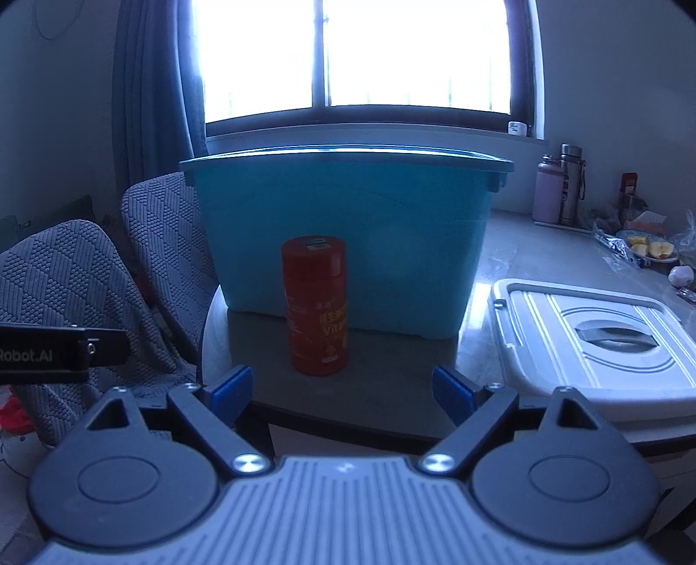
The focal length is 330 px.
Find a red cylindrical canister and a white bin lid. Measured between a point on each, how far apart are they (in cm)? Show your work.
Red cylindrical canister: pixel (316, 304), depth ≈ 24.1 cm
White bin lid: pixel (587, 343), depth ≈ 27.2 cm
Gap in the image plane ≈ 28.4 cm
Depth gap = 27.2 - 24.1 = 3.1 cm
Total distance = sqrt(gap in the image plane^2 + depth gap^2) = sqrt(28.4^2 + 3.1^2) = 28.6 cm
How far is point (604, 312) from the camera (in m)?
0.32
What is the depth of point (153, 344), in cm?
68.3
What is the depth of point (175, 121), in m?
0.91
